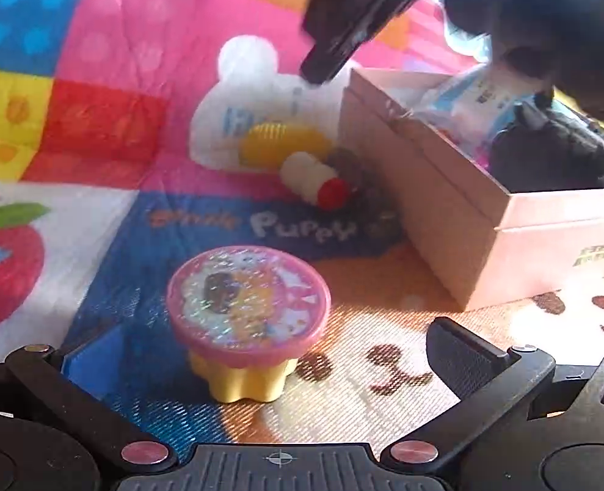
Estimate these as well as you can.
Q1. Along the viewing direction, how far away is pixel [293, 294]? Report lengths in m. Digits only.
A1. 0.15

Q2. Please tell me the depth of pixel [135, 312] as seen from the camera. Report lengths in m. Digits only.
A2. 0.19

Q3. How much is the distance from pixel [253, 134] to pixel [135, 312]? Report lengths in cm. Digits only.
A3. 19

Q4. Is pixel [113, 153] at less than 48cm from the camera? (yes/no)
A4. yes

